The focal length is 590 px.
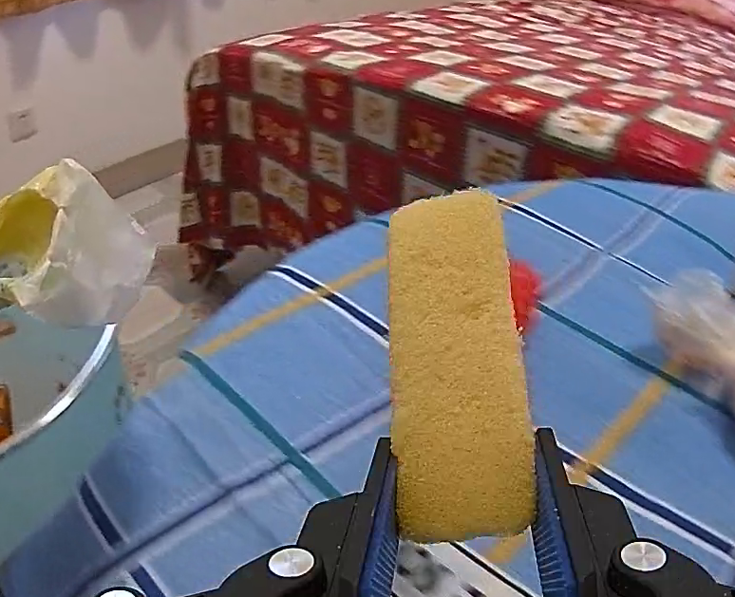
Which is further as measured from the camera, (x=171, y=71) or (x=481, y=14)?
(x=171, y=71)

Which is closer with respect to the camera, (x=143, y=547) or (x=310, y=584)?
(x=310, y=584)

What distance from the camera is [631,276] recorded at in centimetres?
32.7

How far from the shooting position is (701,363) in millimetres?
247

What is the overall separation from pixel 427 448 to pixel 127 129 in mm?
1982

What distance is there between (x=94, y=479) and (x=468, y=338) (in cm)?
17.5

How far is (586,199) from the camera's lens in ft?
1.315

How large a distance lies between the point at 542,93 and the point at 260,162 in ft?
1.808

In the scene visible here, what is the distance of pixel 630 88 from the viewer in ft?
2.402

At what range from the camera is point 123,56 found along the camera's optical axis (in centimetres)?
167.1

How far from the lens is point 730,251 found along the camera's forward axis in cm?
35.5

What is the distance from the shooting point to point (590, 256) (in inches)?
13.49

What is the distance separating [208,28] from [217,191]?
1.037 m

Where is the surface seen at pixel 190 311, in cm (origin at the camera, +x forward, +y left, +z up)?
(133.4, 41.6, -3.0)

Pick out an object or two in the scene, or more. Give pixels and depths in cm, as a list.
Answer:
- yellow sponge (457, 366): 12.0 cm
- red checkered bed (561, 91): 69.7 cm

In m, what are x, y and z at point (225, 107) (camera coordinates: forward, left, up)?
(1.055, 0.277, 0.358)

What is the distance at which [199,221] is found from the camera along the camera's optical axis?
48.38 inches

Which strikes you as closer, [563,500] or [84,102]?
[563,500]
